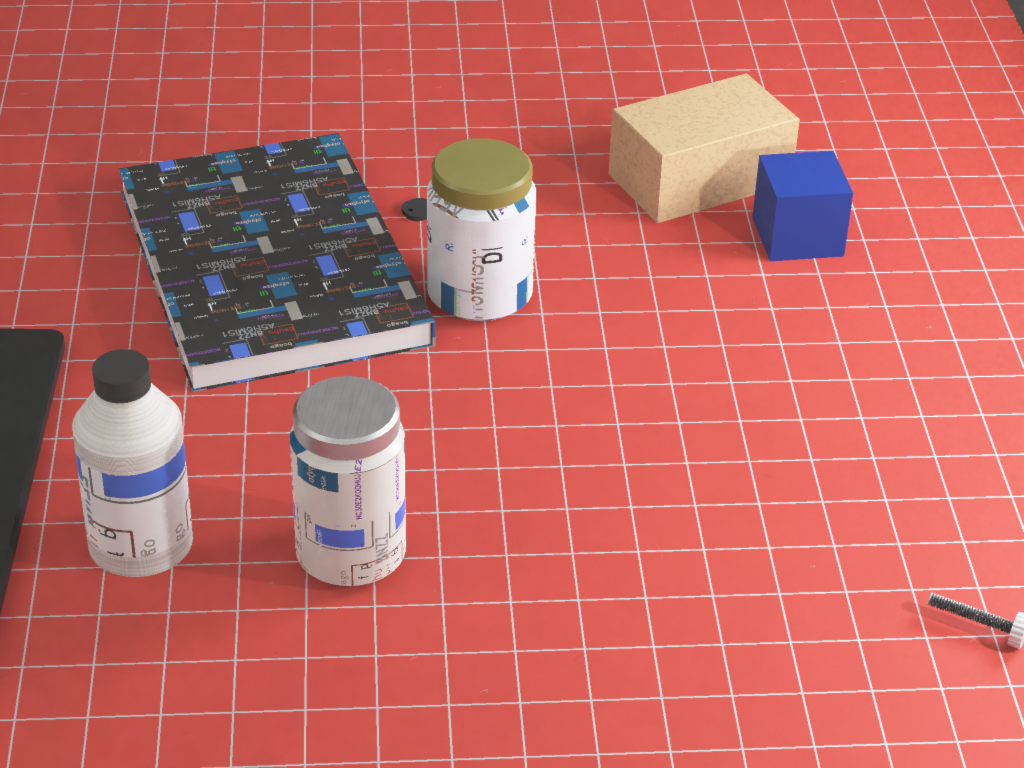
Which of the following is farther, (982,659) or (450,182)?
(450,182)

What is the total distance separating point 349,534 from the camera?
1.184 metres

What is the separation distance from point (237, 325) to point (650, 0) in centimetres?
53.9

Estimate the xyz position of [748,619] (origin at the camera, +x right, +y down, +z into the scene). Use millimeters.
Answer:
(130, 129, 1204)

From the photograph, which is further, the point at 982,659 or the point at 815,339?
the point at 815,339

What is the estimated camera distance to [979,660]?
1.183 metres

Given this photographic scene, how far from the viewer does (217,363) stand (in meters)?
1.341

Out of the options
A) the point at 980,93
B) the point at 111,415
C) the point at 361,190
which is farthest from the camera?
the point at 980,93

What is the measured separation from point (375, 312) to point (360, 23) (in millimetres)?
400

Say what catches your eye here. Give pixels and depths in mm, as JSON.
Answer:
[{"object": "jar", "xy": [348, 481], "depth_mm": 1161}, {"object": "box", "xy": [697, 145], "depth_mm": 1475}]

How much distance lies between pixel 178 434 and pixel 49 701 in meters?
0.156

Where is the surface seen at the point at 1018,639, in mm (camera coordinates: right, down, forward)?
(273, 137, 1180)

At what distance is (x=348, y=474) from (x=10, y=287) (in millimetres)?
376

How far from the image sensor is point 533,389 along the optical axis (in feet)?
4.447

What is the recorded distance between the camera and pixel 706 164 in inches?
58.56

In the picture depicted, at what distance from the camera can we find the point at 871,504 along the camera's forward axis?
4.198ft

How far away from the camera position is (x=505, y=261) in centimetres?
137.6

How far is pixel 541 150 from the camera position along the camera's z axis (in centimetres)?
156.7
